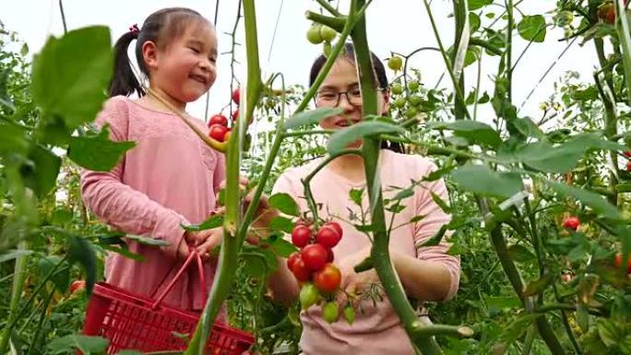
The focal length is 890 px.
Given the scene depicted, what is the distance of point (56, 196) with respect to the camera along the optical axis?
10.6 ft

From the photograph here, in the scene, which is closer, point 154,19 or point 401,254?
point 401,254

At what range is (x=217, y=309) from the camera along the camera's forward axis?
664mm

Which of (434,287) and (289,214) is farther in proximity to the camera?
(434,287)

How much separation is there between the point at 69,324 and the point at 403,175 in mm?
710

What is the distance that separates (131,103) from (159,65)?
14cm

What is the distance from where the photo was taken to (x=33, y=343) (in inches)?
38.9

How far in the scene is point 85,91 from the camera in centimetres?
35

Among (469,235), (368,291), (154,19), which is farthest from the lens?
(469,235)

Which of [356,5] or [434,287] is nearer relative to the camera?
[356,5]

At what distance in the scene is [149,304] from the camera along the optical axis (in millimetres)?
1234

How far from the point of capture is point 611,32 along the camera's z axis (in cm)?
106

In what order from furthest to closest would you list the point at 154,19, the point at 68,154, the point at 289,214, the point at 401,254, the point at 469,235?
the point at 469,235 → the point at 154,19 → the point at 401,254 → the point at 289,214 → the point at 68,154

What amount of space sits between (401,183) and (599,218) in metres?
0.82

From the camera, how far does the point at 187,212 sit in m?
1.70

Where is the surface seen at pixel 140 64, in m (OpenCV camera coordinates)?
(-0.38, -0.25, 1.91)

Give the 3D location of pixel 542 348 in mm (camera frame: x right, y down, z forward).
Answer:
(509, 382, 1981)

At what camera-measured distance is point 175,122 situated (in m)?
1.74

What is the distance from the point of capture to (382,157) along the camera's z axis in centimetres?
162

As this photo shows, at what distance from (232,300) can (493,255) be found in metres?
0.82

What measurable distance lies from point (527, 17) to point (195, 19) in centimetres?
89

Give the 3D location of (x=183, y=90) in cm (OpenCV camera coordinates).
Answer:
(-26, -17, 176)

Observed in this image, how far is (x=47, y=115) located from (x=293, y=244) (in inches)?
23.5
